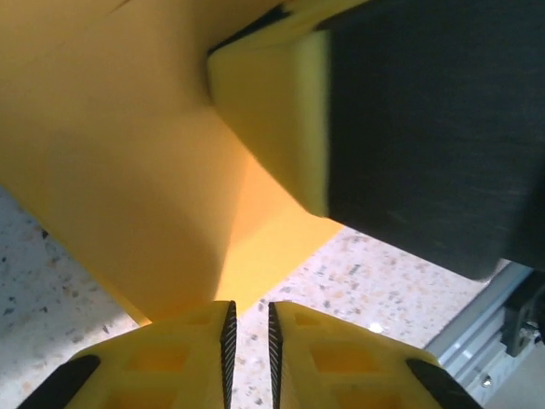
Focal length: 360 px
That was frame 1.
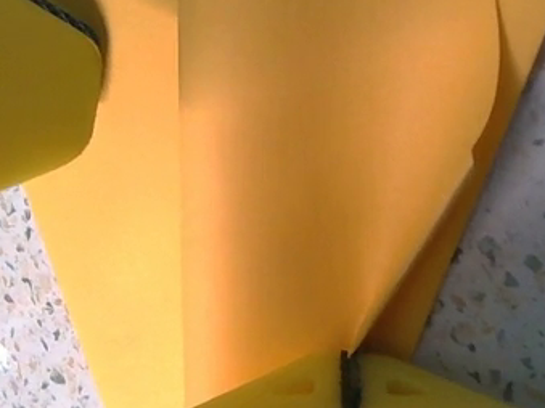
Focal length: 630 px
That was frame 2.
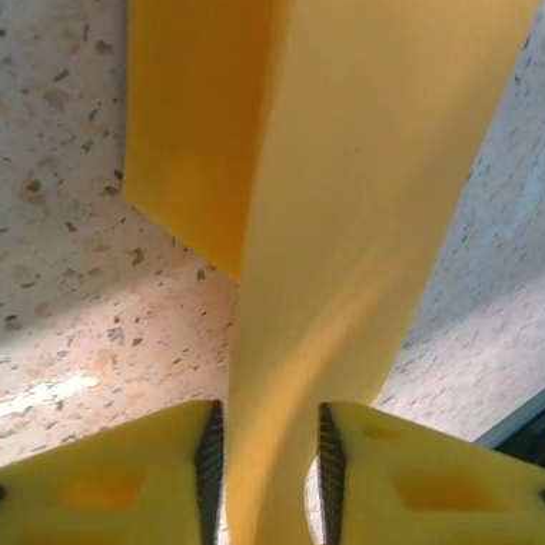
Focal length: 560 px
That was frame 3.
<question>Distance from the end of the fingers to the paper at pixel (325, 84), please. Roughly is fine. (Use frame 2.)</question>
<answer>0.04 m.</answer>
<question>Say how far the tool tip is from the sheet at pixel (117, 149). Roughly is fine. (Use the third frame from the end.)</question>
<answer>0.05 m.</answer>
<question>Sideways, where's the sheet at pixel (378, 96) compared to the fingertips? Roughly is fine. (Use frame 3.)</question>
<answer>0.02 m right.</answer>
